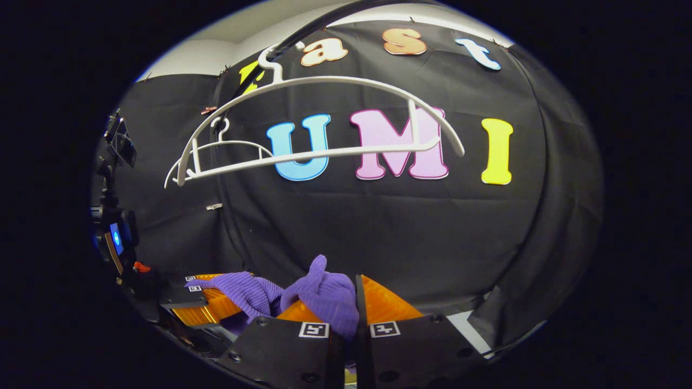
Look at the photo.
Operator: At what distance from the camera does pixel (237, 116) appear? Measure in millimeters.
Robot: 684 millimeters.
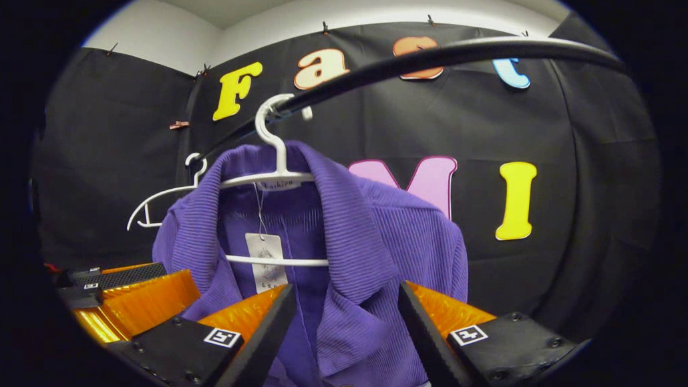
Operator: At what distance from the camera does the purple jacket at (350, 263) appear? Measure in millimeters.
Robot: 160 millimeters.
